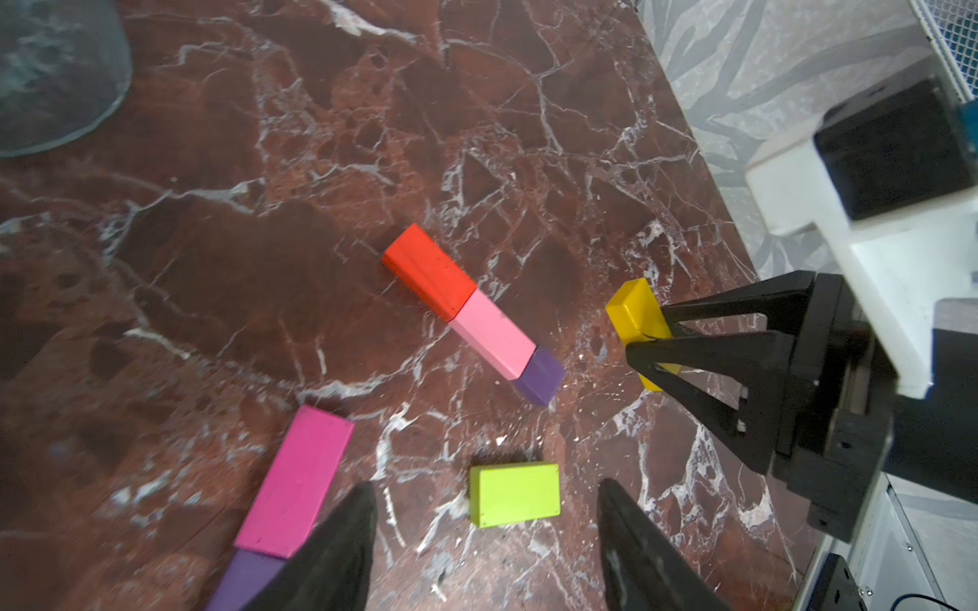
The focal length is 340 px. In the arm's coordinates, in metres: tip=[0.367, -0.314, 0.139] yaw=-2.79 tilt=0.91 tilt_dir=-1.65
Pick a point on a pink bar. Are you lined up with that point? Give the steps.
Pink bar: at (280, 520)
Spot straight below the gripper: (386, 464)
Offset right in the image ≈ -0.050 m
Offset up in the image ≈ -0.020 m
Image right, in the arm's axes = (cos(yaw), sin(yaw)) = (cos(-2.79), sin(-2.79)) = (-0.939, -0.344)
Image up, in the arm's axes = (-sin(yaw), cos(yaw)) = (0.344, -0.939)
Move = offset right × image right + offset up × image up = -0.050 × (-0.939, -0.344) + (-0.020) × (0.344, -0.939) = (0.040, 0.036) m
New position = tip + move = (0.367, -0.314) + (0.040, 0.036) = (0.407, -0.278) m
Distance to move = √(0.040² + 0.036²) = 0.054 m
Lined up (within 0.02 m)? 0.054 ≥ 0.02, so no
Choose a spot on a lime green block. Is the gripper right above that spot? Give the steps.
Lime green block: at (514, 491)
Spot straight below the gripper: (386, 464)
Offset right in the image ≈ 0.078 m
Offset up in the image ≈ -0.017 m
Image right, in the arm's axes = (cos(yaw), sin(yaw)) = (cos(-2.79), sin(-2.79)) = (-0.939, -0.344)
Image up, in the arm's axes = (-sin(yaw), cos(yaw)) = (0.344, -0.939)
Move = offset right × image right + offset up × image up = 0.078 × (-0.939, -0.344) + (-0.017) × (0.344, -0.939) = (-0.079, -0.011) m
New position = tip + move = (0.367, -0.314) + (-0.079, -0.011) = (0.288, -0.325) m
Distance to move = √((-0.079)² + (-0.011)²) = 0.080 m
Lined up (within 0.02 m)? 0.080 ≥ 0.02, so no
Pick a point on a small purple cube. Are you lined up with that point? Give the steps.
Small purple cube: at (541, 378)
Spot straight below the gripper: (386, 464)
Offset right in the image ≈ 0.102 m
Offset up in the image ≈ 0.050 m
Image right, in the arm's axes = (cos(yaw), sin(yaw)) = (cos(-2.79), sin(-2.79)) = (-0.939, -0.344)
Image up, in the arm's axes = (-sin(yaw), cos(yaw)) = (0.344, -0.939)
Move = offset right × image right + offset up × image up = 0.102 × (-0.939, -0.344) + 0.050 × (0.344, -0.939) = (-0.079, -0.082) m
New position = tip + move = (0.367, -0.314) + (-0.079, -0.082) = (0.288, -0.396) m
Distance to move = √((-0.079)² + (-0.082)²) = 0.114 m
Lined up (within 0.02 m)? 0.114 ≥ 0.02, so no
